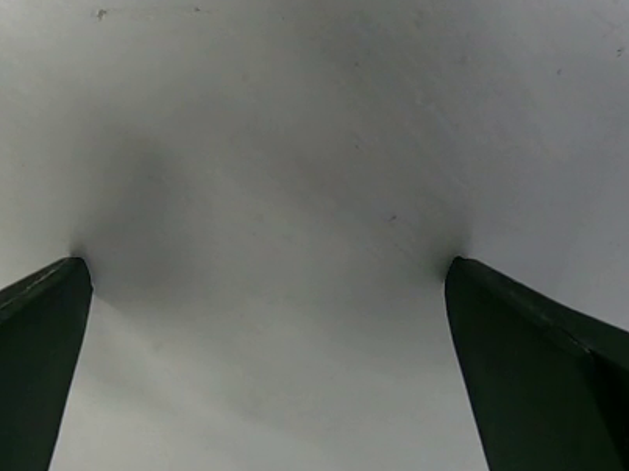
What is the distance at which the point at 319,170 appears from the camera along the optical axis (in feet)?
0.406

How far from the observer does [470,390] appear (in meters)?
0.138

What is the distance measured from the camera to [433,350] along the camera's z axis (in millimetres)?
162

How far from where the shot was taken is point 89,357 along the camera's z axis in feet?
0.527

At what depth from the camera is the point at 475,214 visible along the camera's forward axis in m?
0.133

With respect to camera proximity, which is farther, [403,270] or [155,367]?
[155,367]

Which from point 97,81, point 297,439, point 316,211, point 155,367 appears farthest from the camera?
point 297,439

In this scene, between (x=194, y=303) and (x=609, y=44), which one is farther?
(x=194, y=303)

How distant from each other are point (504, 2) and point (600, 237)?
0.201 feet

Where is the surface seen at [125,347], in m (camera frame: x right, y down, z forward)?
(-0.049, 0.029, 0.158)

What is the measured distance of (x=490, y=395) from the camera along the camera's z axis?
0.124 m

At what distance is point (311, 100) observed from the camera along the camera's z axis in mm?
113

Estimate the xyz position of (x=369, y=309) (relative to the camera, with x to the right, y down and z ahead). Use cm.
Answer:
(1.3, 1.8, 15.1)

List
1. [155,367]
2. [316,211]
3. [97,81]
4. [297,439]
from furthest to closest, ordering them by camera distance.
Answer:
[297,439] → [155,367] → [316,211] → [97,81]

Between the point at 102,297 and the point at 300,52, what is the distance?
0.256 feet

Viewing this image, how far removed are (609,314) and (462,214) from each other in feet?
0.168

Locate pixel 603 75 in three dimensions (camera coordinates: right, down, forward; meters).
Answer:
(0.052, -0.029, 0.112)

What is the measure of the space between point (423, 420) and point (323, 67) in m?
0.114

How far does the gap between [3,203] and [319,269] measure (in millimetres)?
70

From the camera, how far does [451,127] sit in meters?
0.118

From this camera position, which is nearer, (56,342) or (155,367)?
(56,342)

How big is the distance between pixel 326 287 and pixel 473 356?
0.035m

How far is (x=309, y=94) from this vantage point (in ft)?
0.368
